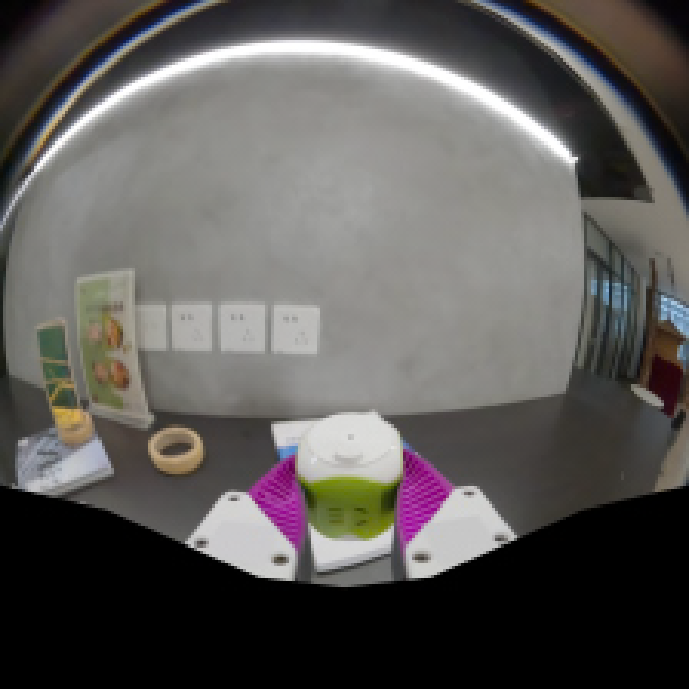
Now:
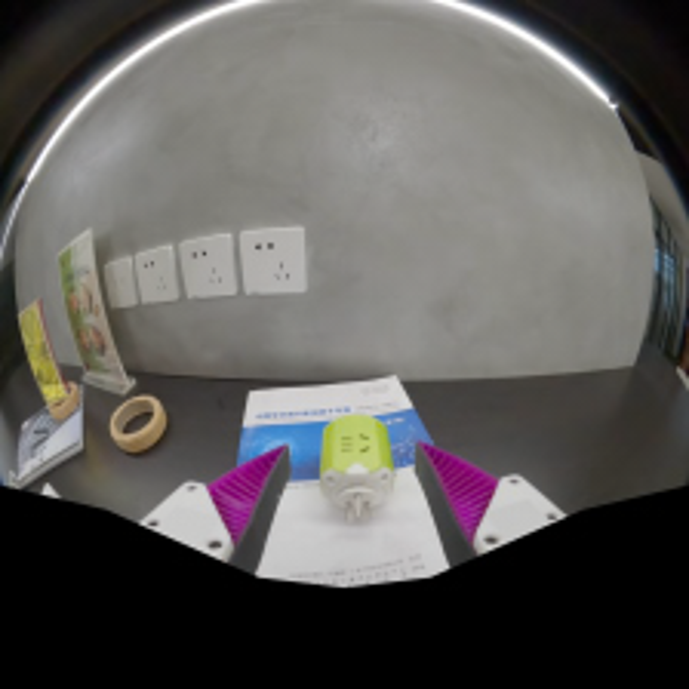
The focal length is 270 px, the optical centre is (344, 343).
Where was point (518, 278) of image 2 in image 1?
[457, 340]
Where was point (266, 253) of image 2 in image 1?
[291, 324]
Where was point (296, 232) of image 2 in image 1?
[315, 311]
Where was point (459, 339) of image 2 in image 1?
[417, 384]
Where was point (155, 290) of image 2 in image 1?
[189, 340]
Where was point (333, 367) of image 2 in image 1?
[330, 407]
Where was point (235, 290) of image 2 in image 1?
[263, 348]
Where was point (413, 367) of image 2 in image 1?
[385, 405]
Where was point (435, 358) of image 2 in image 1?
[401, 398]
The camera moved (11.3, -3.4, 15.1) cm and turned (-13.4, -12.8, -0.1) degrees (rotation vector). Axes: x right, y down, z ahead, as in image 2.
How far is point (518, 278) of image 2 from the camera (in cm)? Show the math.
In image 1: (457, 340)
Lens distortion: too large to triangulate
Depth by eye ≈ 33.5 cm
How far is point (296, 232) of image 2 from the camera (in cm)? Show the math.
In image 1: (315, 311)
Lens distortion: too large to triangulate
Depth by eye ≈ 31.7 cm
